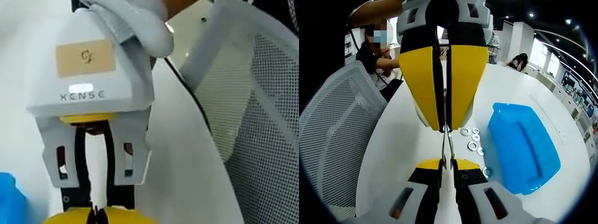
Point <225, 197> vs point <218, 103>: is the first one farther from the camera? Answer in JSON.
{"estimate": false}
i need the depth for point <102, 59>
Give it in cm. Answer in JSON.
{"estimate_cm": 8.9}
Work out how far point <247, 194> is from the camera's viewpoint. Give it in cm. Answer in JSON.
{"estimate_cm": 27.0}
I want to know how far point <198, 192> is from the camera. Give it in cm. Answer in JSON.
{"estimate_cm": 23.8}
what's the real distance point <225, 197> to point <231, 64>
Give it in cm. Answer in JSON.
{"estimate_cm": 19.9}
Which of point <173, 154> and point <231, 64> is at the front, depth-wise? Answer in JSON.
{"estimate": "point <173, 154>"}
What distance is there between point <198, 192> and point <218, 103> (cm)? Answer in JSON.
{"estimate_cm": 16.9}
